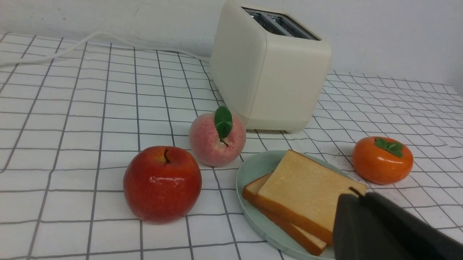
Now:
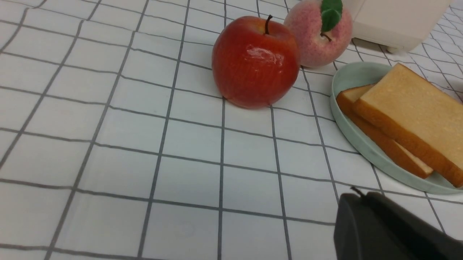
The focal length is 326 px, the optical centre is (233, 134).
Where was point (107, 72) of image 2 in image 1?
[26, 221]
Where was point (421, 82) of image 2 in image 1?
[308, 163]
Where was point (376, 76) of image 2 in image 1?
[275, 161]
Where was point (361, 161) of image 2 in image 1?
[269, 248]
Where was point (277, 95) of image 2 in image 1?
[187, 208]
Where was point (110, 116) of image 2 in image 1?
out of view
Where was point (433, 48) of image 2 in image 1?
[324, 118]
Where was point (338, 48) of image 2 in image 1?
[236, 149]
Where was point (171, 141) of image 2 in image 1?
out of view
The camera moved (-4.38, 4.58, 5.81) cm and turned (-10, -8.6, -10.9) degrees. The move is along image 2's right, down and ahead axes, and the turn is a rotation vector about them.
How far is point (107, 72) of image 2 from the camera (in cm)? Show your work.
Match in image 1: (26, 221)
Lens distortion: small
With the camera's turn undone = (26, 221) rotated by (10, 8.6, 10.9) degrees = (86, 126)
Shift in y = 126 - 72 = 54 px
Pixels from centre = 126 - 134 = -8 px
Depth = (focal length * move down - pixels from centre * move ahead) / shift = (326 * 4.58 - (-8) * 5.81) / 54 = (1493.08 - (-46.48)) / 54 = 1539.56 / 54 = 28.5 cm
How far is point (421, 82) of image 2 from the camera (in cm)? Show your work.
Match in image 1: (308, 163)
Lens distortion: small
With the camera's turn undone = (308, 163) rotated by (10, 8.6, 10.9) degrees = (359, 125)
Shift in x = 359 - 421 = -62 px
Pixels from centre = 359 - 233 = 126 px
Depth = (focal length * move right - pixels from centre * move ahead) / shift = (326 * (-4.38) - 126 * 5.81) / (-62) = (-1427.88 - 732.06) / (-62) = -2159.94 / (-62) = 34.8 cm
